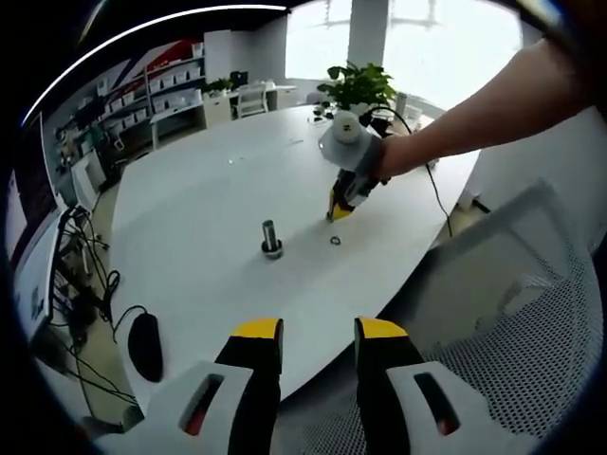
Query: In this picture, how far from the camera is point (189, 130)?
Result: 3542 millimeters.
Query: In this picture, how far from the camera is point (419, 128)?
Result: 994 millimeters.
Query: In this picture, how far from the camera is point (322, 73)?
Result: 2934 millimeters.
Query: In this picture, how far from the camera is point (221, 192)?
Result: 460 millimeters.
